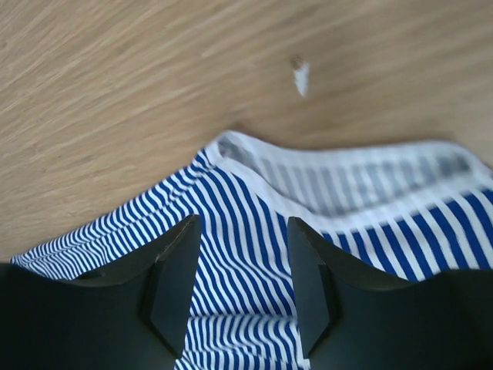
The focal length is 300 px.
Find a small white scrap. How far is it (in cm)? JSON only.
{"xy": [300, 65], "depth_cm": 18.7}
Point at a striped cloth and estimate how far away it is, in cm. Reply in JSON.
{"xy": [408, 207], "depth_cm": 17.7}
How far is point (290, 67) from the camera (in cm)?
19.0
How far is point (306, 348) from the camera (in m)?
0.096
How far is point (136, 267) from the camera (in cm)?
8.0
